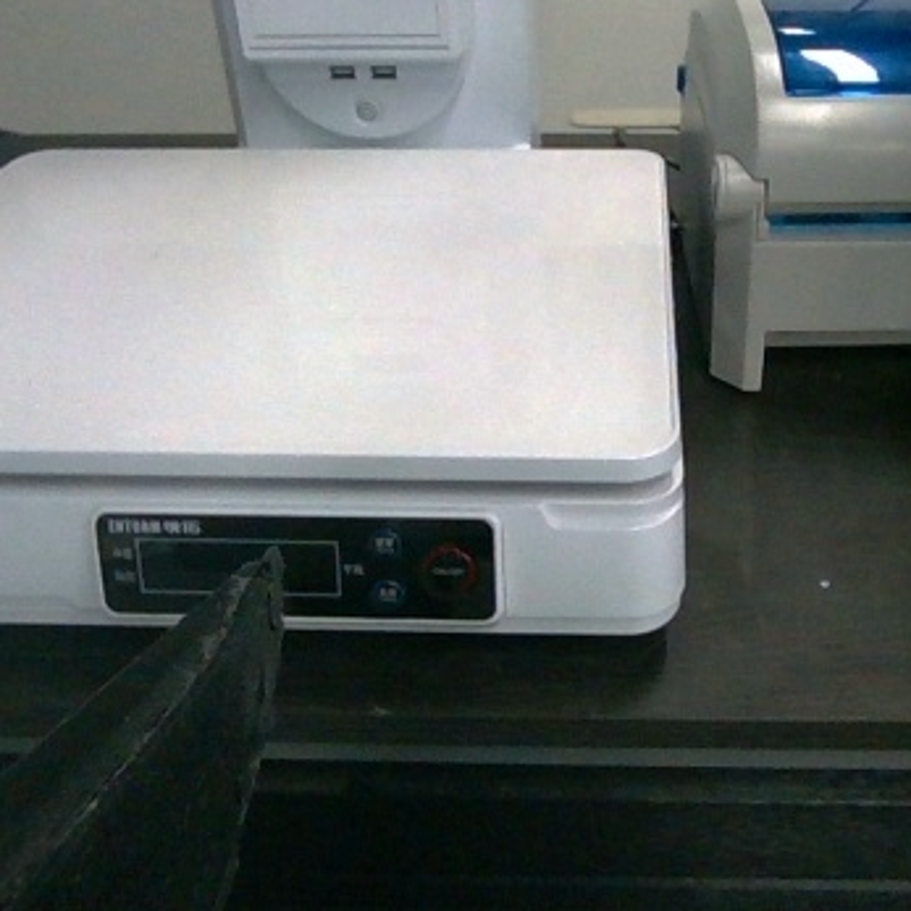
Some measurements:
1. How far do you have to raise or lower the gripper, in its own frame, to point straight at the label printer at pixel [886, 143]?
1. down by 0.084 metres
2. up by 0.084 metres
1
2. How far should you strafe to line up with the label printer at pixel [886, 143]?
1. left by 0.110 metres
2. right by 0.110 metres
2
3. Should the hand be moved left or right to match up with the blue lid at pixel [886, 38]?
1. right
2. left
1
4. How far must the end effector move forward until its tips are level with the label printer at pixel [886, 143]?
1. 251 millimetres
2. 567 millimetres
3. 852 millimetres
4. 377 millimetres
4
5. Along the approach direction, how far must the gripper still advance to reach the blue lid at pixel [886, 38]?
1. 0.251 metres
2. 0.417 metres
2
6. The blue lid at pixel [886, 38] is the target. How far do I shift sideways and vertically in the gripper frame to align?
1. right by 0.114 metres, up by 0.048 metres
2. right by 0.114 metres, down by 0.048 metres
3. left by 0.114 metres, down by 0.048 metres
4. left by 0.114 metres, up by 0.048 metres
2
